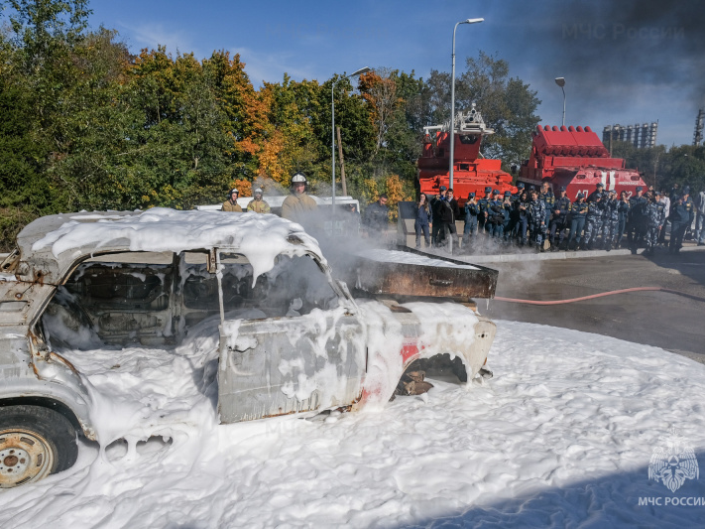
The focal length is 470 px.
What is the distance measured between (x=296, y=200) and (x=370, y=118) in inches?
1179

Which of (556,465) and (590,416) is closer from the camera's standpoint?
(556,465)

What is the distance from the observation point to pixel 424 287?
4.15 m

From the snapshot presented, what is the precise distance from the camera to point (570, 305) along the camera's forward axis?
8.54 m

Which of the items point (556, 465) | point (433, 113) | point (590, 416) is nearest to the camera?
point (556, 465)

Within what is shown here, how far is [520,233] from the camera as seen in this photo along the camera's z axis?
14.3 metres

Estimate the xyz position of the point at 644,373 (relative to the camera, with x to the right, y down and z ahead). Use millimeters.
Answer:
(3014, 1127, 4832)

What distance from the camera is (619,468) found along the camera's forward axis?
10.4ft

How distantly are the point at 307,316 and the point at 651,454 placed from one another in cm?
265

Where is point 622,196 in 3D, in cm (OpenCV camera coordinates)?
(830, -211, 1438)

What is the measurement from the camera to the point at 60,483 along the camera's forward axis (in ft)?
9.57

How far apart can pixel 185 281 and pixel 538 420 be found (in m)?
3.55

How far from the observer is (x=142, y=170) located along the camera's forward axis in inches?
520

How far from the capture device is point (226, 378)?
3148 millimetres

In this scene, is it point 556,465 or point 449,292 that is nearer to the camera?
point 556,465

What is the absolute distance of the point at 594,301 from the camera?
8826 millimetres

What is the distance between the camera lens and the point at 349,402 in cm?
356

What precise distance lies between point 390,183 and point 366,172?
484 cm

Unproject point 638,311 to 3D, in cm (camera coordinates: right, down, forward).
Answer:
(491, 80, 803)

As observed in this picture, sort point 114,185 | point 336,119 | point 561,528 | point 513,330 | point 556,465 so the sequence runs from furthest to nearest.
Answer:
point 336,119 > point 114,185 > point 513,330 > point 556,465 > point 561,528

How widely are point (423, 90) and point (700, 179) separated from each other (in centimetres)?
2796

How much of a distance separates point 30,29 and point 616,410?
49.1 ft

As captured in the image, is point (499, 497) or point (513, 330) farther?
point (513, 330)
